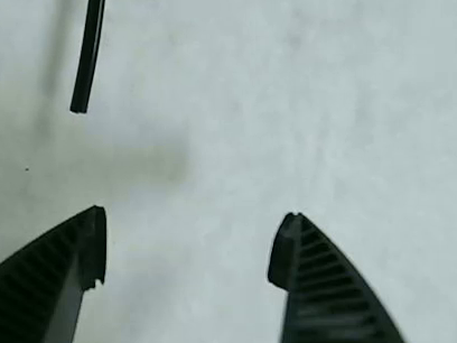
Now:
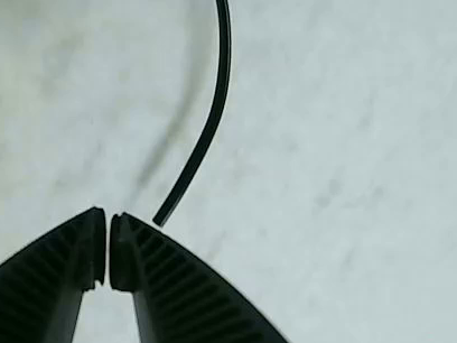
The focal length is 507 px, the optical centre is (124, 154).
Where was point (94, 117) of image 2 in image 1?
out of view
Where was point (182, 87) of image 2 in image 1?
out of view
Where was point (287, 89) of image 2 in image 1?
out of view
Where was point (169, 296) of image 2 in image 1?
on the gripper
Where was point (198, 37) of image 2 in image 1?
out of view
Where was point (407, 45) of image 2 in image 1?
out of view
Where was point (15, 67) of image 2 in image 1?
out of view
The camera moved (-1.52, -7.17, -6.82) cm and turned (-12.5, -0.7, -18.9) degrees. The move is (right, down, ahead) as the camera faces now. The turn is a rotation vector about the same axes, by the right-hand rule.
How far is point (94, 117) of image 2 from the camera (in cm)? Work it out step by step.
Match in image 1: out of view, so can't triangulate
Estimated depth ≈ 20.7 cm
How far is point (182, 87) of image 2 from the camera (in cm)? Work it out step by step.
Match in image 1: out of view, so can't triangulate
Estimated depth ≈ 20.6 cm
